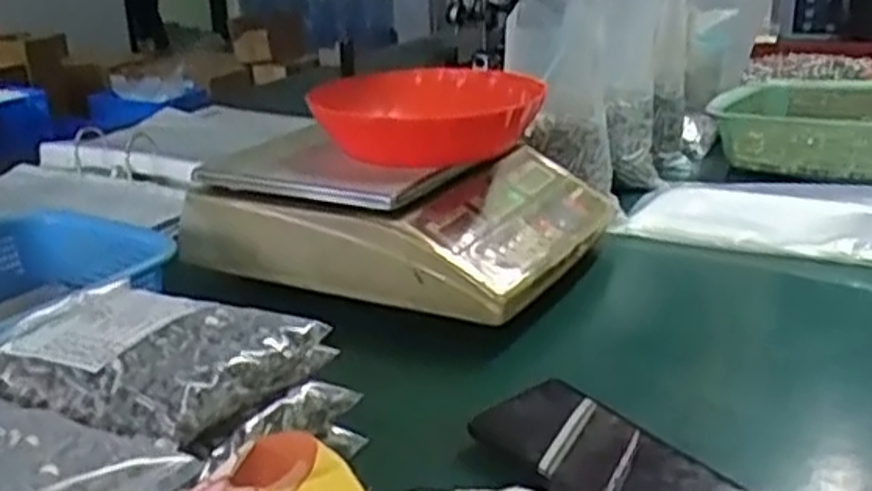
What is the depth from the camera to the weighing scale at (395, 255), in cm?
87.0
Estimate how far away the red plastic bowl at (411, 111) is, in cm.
83.0
